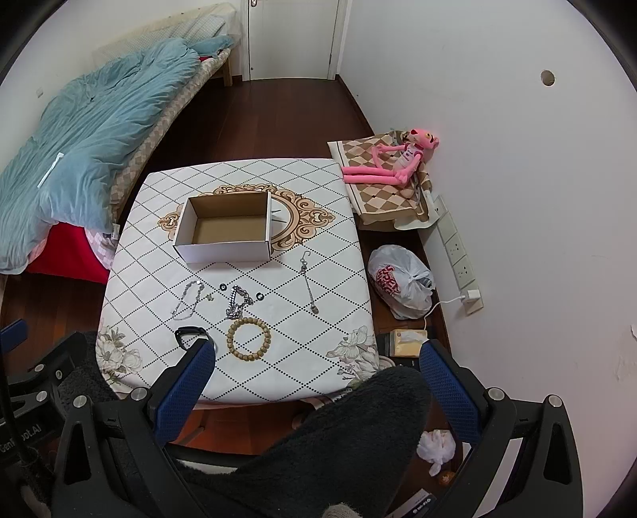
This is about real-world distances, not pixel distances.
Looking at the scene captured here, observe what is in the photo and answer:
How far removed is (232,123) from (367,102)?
3.122ft

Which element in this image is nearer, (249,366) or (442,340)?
(249,366)

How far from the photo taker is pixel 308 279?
462 millimetres

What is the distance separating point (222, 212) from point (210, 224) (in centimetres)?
3.7

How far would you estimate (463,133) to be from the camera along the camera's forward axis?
0.604 metres

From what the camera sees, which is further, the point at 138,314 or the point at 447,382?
the point at 138,314

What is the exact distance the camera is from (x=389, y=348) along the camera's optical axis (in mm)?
788

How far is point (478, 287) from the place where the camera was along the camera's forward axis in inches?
25.30

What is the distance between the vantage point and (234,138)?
1.345 metres

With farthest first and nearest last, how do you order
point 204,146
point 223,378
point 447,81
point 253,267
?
point 204,146
point 447,81
point 253,267
point 223,378

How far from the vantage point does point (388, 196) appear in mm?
891

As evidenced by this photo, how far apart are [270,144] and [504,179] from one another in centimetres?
126.1

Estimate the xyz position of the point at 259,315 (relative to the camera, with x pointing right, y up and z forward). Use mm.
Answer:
(-101, -78, 422)

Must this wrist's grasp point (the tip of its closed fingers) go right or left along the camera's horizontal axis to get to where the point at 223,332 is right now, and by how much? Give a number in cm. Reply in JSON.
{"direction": "left", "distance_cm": 16.5}

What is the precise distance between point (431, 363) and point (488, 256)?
68.1 cm

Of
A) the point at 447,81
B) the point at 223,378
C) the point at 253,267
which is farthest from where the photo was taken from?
the point at 447,81

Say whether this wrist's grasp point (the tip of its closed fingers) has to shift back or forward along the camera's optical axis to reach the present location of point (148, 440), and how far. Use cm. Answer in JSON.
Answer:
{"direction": "back", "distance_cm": 8.6}

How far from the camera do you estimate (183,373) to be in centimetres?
7.8

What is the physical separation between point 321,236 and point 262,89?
82.02 inches

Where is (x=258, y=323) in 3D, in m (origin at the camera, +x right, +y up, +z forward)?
(-0.099, -0.090, 0.411)

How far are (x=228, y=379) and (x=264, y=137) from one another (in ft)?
4.743

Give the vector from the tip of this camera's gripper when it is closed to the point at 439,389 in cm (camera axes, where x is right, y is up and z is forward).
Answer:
(5.0, -1.3, -4.5)

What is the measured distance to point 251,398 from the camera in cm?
35.7

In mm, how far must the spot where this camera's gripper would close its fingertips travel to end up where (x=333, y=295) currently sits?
325

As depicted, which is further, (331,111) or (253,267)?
(331,111)

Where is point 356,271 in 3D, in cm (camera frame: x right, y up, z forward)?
(7.8, 0.0, 47.9)

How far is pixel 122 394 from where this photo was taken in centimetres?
31.4
